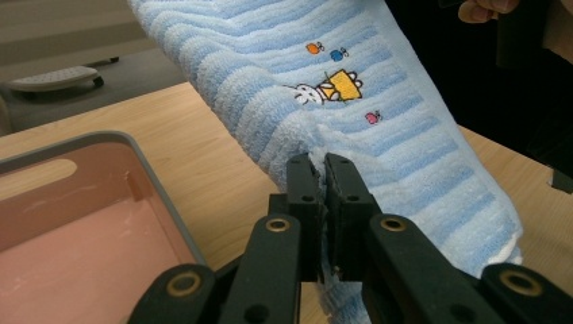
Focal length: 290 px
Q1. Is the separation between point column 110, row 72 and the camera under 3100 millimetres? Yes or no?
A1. Yes.

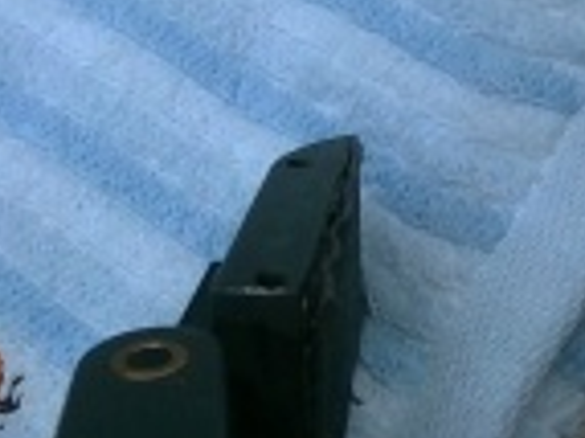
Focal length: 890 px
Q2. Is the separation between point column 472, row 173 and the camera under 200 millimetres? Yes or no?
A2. Yes.

